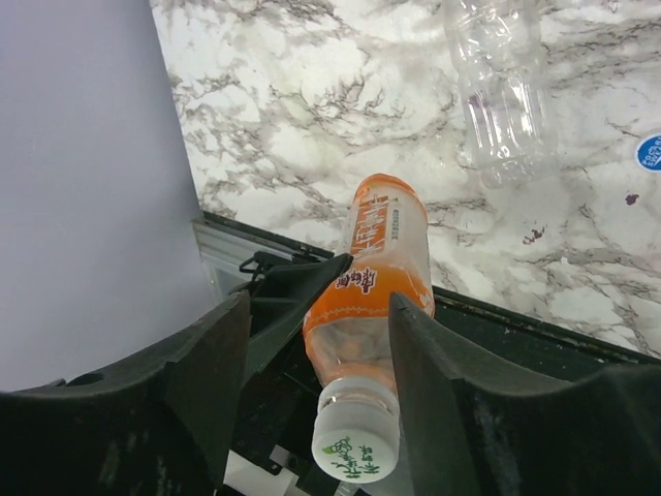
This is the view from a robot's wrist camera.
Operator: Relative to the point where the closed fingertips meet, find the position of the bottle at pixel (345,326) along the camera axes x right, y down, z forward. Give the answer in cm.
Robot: (1.1, 1.3, 2.4)
